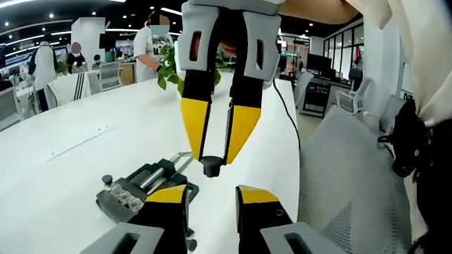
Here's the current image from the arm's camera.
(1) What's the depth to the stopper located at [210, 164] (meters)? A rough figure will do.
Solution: Approximately 0.12 meters
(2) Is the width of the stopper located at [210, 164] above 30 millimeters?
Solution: No
